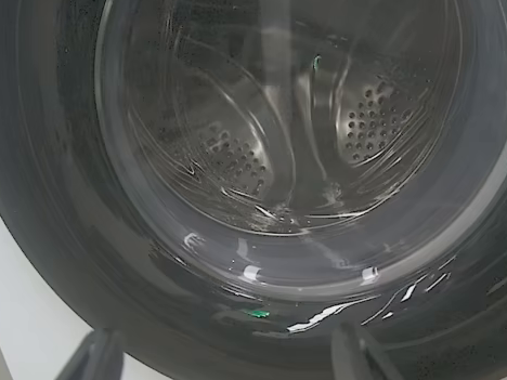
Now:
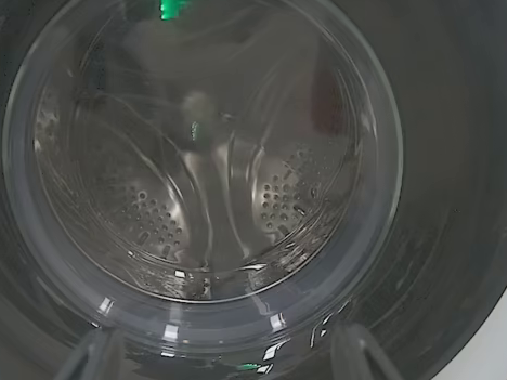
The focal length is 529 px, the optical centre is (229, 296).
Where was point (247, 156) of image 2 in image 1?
[330, 83]
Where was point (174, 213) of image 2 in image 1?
[257, 151]
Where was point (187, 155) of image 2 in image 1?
[268, 87]
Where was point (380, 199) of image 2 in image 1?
[481, 115]
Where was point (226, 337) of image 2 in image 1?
[321, 270]
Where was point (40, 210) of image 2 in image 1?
[135, 156]
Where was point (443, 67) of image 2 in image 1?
out of view
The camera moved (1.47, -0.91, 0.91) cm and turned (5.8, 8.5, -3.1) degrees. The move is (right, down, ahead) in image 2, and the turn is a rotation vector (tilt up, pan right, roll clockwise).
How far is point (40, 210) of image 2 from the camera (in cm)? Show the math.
Match in image 1: (135, 156)
Lens distortion: small
Corrected for the turn = (135, 156) rotated by (-5.8, -8.5, 3.1) degrees = (61, 201)
Shift in x = 61 - 40 = 21 px
Pixels from centre = 61 - 229 = -168 px
Depth = (focal length * move right - pixels from centre * move ahead) / shift = (529 * 1.47 - (-168) * 0.91) / 21 = (777.63 - (-152.88)) / 21 = 930.51 / 21 = 44.3 cm
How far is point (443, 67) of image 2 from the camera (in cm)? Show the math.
Match in image 1: out of view, so can't triangulate
Depth by eye ≈ 35.6 cm
